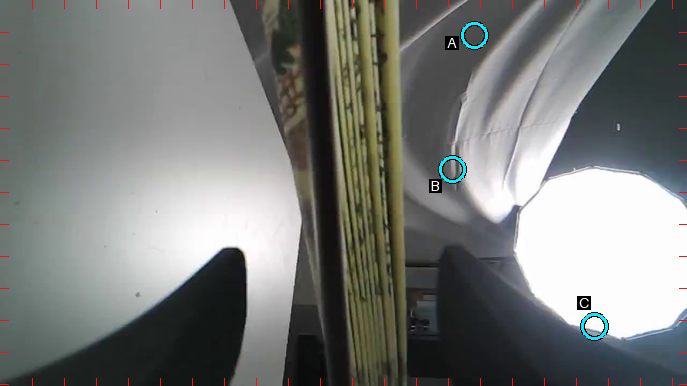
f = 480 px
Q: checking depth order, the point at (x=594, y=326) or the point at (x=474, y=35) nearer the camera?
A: The point at (x=474, y=35).
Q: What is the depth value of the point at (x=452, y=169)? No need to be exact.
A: Approximately 228 cm.
